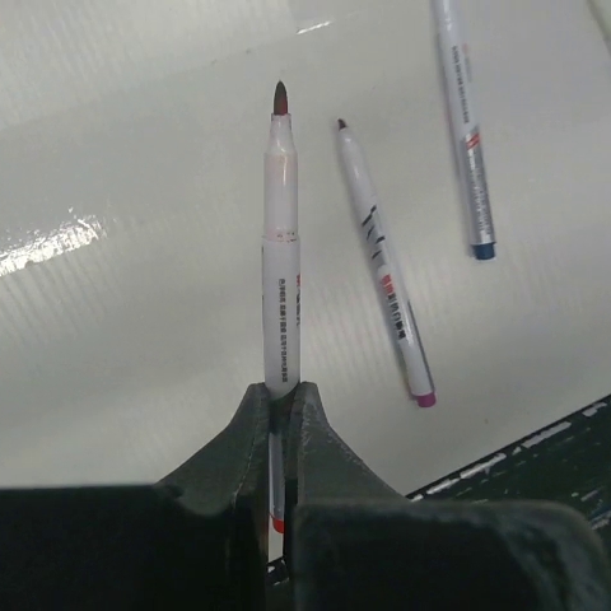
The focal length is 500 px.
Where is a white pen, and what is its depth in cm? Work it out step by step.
Pixel: (404, 334)
Edge pixels: (344, 122), (425, 406)
Apparent size = √((425 − 344)² + (406 − 122)²) = 295 px
True size ≈ 13.1 cm
Distance from the camera = focal length × true size ÷ apparent size = 500 × 13.1 ÷ 295 = 22.2 cm
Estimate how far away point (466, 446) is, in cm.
24.7
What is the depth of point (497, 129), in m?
0.22
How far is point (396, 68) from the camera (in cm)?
20.4
